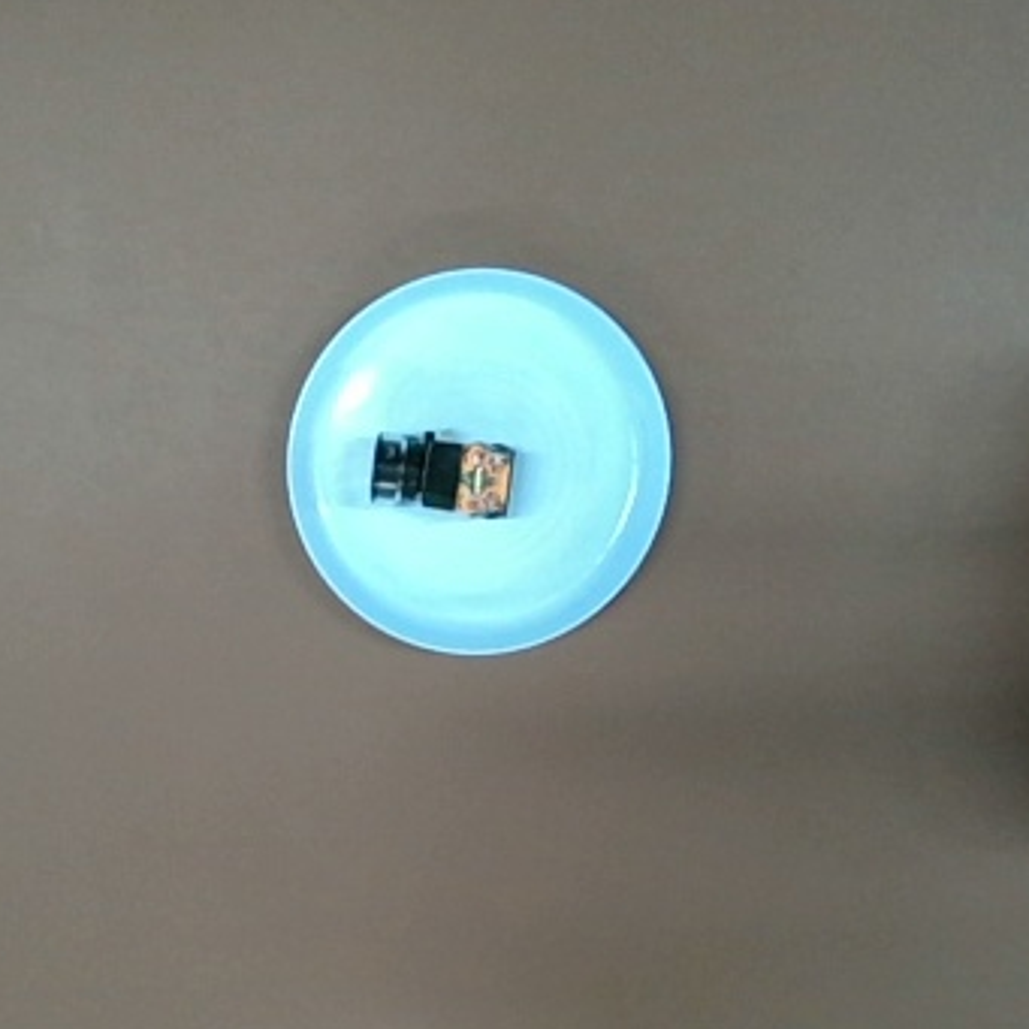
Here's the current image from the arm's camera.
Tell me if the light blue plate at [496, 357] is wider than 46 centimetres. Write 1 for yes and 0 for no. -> 0
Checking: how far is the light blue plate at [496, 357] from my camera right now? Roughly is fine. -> 57 centimetres
